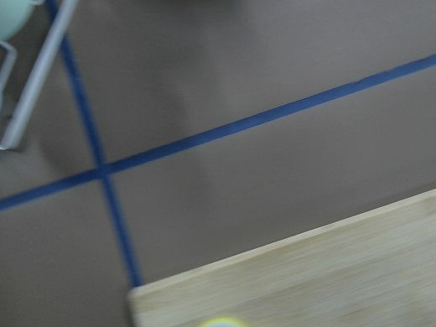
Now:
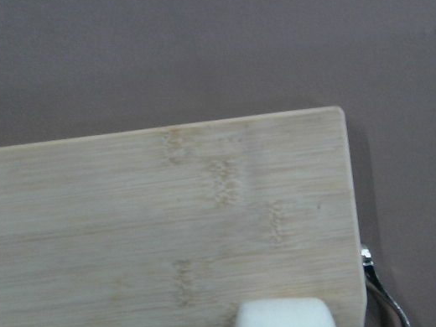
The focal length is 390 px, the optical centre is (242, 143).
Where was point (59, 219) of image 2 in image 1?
[382, 250]
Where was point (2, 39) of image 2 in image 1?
[321, 167]
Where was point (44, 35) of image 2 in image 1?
[342, 161]
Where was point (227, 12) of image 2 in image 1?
[428, 133]
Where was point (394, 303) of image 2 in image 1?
out of view
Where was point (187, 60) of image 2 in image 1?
[413, 160]
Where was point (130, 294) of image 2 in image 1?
[422, 278]
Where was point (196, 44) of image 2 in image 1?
[416, 151]
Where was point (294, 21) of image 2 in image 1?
out of view
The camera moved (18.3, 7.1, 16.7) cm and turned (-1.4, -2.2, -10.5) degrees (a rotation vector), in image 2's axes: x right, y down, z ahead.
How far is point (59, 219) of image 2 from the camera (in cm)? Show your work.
In image 1: (382, 250)
Lens distortion: small
Without the rotation = (382, 250) rotated by (1.4, 2.2, 10.5) degrees = (377, 266)
Shift in x = 377 − 59 = 318 px
Pixels from centre = 377 − 242 = 135 px
Depth = (focal length × move right − pixels from centre × move ahead) / shift = (390 × 18.3 − 135 × 16.7) / 318 = (7137 − 2254.5) / 318 = 4882.5 / 318 = 15.4 cm
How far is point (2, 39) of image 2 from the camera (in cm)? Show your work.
In image 1: (321, 167)
Lens distortion: small
Without the rotation = (321, 167) rotated by (1.4, 2.2, 10.5) degrees = (332, 173)
Shift in x = 332 − 2 = 330 px
Pixels from centre = 332 − 242 = 90 px
Depth = (focal length × move right − pixels from centre × move ahead) / shift = (390 × 18.3 − 90 × 16.7) / 330 = (7137 − 1503) / 330 = 5634 / 330 = 17.1 cm
